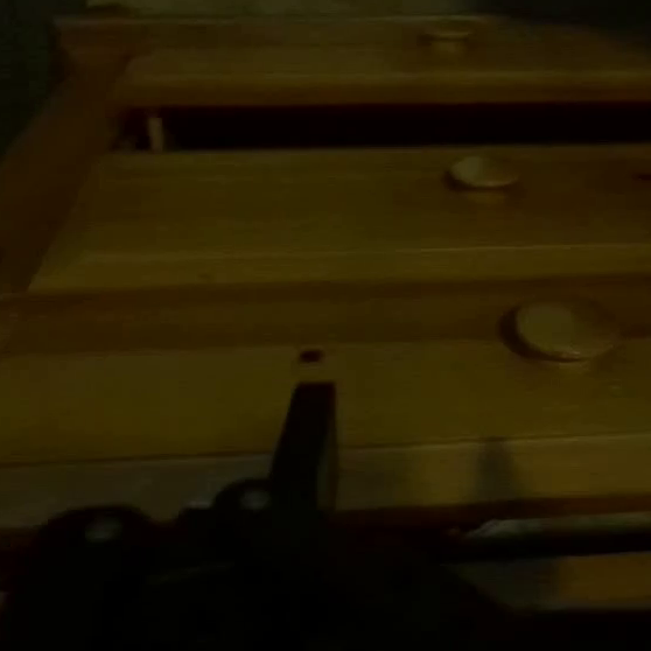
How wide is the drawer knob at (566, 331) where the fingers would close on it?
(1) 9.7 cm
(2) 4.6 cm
(2) 4.6 cm
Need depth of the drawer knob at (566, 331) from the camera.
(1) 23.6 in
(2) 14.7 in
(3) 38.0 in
(2) 14.7 in
